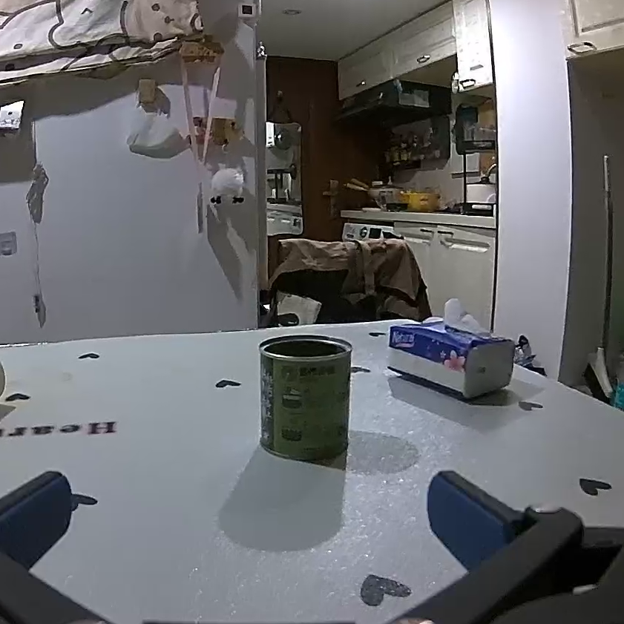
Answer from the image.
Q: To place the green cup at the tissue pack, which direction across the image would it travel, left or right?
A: right
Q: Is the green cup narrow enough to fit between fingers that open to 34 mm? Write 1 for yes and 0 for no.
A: 0
